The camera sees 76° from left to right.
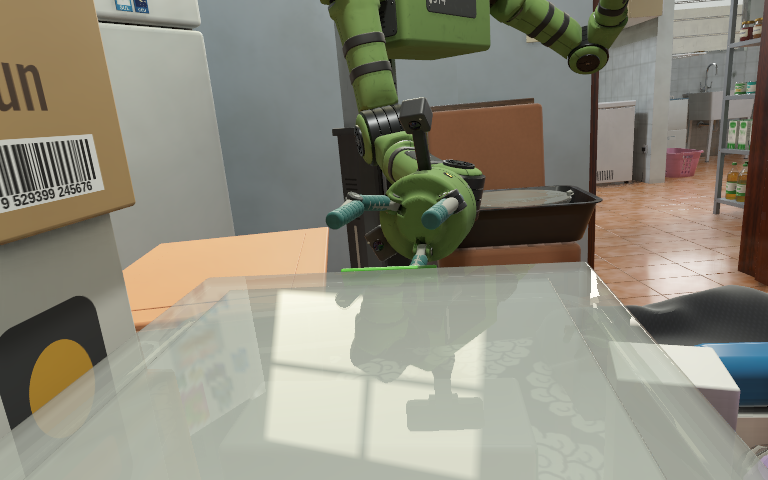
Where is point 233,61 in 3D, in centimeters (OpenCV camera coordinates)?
(-61.6, -73.1, 200.0)

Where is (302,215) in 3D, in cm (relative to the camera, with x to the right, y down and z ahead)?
(-36.1, -10.9, 216.3)

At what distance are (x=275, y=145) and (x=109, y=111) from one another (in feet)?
6.021

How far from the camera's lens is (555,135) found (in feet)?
6.924

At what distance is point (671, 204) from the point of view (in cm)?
403.6

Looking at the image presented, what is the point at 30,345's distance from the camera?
25.9 centimetres

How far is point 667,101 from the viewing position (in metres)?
4.854

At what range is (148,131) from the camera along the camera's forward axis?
1466mm

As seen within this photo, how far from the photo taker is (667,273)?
2501 mm

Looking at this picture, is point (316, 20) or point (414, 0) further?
point (316, 20)

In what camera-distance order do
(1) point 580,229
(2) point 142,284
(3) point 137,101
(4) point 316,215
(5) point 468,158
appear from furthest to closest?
(4) point 316,215 > (5) point 468,158 > (1) point 580,229 > (3) point 137,101 > (2) point 142,284

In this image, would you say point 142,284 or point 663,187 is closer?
point 142,284

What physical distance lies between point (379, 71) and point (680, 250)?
8.956 ft

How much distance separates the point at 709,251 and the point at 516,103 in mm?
1681

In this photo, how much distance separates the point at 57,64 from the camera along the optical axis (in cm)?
26.5

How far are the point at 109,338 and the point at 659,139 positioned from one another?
560.1 cm

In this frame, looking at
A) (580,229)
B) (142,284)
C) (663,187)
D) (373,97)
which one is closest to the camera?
(142,284)

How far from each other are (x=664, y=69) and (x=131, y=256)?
201.58 inches

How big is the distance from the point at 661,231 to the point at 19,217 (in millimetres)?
3654

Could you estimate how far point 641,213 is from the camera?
3815mm

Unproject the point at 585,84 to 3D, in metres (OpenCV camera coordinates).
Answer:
(0.851, -0.657, 2.062)

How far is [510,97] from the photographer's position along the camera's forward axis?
2.066 m

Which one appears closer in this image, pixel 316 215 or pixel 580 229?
pixel 580 229
